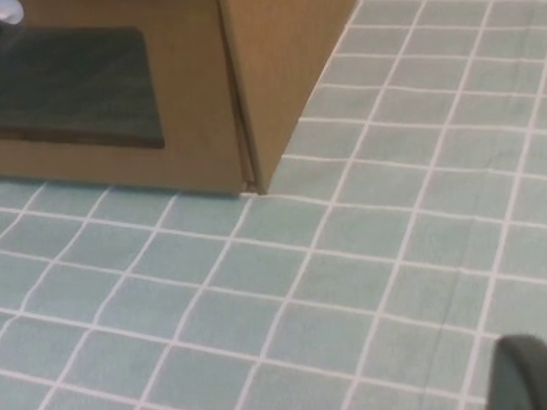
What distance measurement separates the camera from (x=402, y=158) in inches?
21.10

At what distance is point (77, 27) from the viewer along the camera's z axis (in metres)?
0.482

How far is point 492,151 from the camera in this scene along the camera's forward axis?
52.8cm

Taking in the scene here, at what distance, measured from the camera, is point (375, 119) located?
57.4 cm

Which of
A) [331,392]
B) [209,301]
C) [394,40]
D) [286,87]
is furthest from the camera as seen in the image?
[394,40]

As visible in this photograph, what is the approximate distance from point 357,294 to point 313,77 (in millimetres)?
208

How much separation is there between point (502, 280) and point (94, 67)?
0.256 meters

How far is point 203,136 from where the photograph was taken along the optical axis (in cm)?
50.5

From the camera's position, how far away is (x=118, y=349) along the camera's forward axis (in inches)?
17.45

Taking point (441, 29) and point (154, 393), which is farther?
point (441, 29)

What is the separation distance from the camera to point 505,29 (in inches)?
25.09

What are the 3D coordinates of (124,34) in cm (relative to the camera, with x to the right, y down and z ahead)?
(-8.3, -9.5, 47.8)

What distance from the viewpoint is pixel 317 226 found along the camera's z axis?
0.498 meters

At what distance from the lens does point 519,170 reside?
51.0cm

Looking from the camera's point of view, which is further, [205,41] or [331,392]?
[205,41]

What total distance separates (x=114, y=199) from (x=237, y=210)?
0.282 feet

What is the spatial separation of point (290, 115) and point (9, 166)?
0.630 ft

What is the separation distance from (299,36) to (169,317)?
21.3cm

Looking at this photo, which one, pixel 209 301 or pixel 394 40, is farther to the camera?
pixel 394 40

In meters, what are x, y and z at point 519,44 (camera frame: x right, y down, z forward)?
(0.170, -0.112, 0.618)

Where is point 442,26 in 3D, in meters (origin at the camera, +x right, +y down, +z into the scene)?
(0.125, -0.133, 0.655)

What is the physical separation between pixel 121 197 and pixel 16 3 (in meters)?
0.136

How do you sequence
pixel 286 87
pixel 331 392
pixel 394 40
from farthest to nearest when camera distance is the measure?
pixel 394 40 → pixel 286 87 → pixel 331 392
